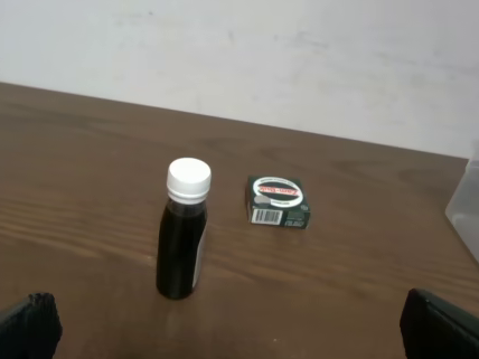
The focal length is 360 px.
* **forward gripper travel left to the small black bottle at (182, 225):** 15 cm
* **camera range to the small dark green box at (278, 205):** 38 cm
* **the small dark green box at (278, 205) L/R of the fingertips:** right
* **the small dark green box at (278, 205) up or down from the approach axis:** down
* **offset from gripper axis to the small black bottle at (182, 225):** 3 cm to the left, 7 cm down
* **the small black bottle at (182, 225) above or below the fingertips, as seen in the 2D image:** above
